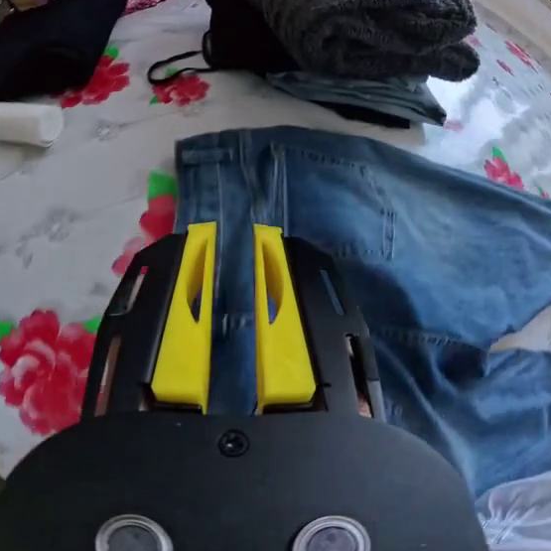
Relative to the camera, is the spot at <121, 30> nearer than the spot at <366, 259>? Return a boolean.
False
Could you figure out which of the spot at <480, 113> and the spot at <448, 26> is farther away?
The spot at <480, 113>.
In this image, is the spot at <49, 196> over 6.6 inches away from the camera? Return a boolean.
True
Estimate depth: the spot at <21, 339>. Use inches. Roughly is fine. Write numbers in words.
Eight inches.
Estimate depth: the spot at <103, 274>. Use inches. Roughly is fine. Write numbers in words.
Ten inches.
